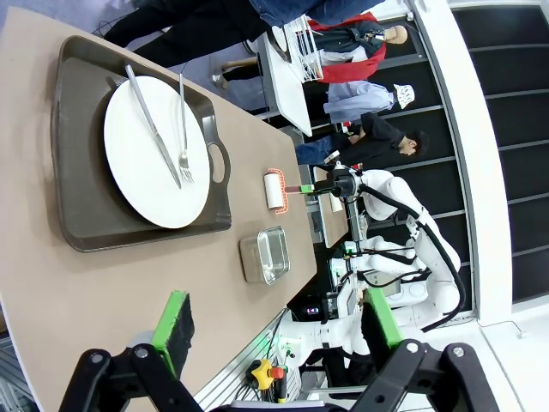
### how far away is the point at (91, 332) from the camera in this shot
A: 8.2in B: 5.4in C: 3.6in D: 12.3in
D: 12.3in

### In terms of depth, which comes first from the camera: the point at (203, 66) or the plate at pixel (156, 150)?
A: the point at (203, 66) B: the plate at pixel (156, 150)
B: the plate at pixel (156, 150)

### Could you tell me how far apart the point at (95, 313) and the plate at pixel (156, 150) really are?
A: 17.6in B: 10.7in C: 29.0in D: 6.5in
B: 10.7in

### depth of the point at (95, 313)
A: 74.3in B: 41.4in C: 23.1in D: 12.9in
D: 12.9in

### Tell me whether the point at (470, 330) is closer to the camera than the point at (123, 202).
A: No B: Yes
A: No

